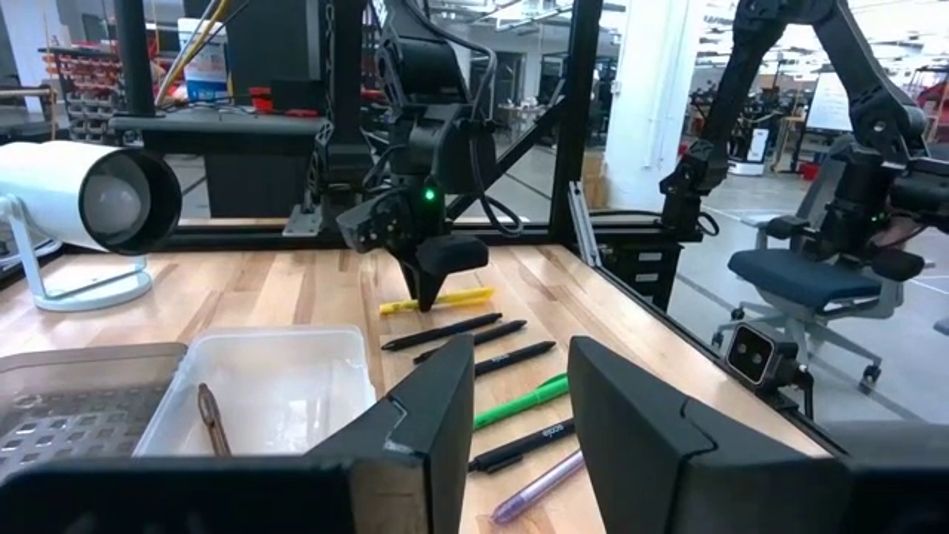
Suppose a coordinate system puts the brown pen at pixel column 209, row 410 at a higher x than the purple pen at pixel column 539, row 488. Toward which image side, right or left, does x increase? Answer: left
Is the brown pen at pixel column 209, row 410's pixel x-coordinate greater than half the image width? Answer: no
